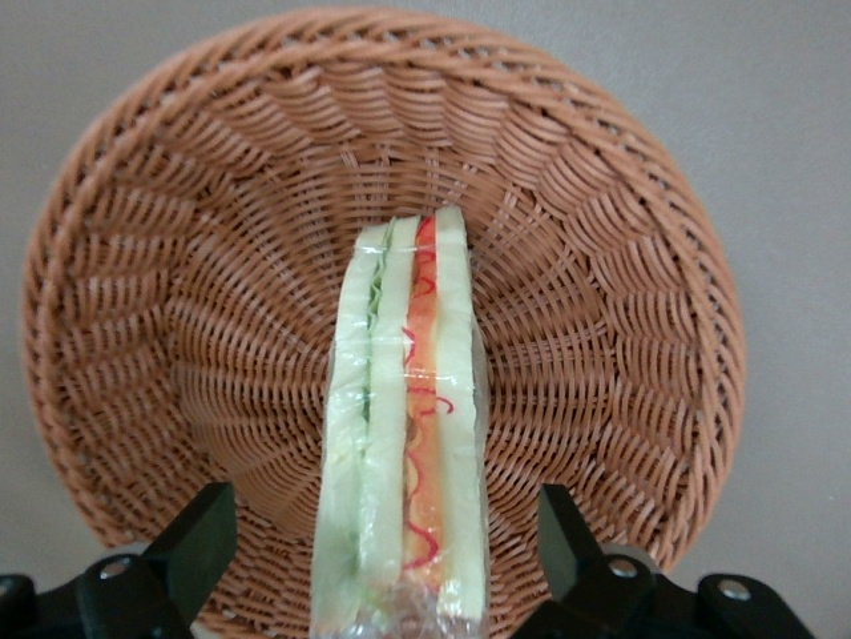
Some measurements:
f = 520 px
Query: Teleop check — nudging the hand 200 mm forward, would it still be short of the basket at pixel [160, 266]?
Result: Nope
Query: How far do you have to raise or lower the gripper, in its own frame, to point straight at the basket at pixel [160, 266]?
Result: 6.6 cm up
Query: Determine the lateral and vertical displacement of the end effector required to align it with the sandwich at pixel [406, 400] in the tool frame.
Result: 0.5 cm right / 2.7 cm up
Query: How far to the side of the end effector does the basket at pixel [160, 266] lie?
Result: 11.4 cm left
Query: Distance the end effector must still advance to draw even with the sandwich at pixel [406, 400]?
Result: Approx. 0.9 cm
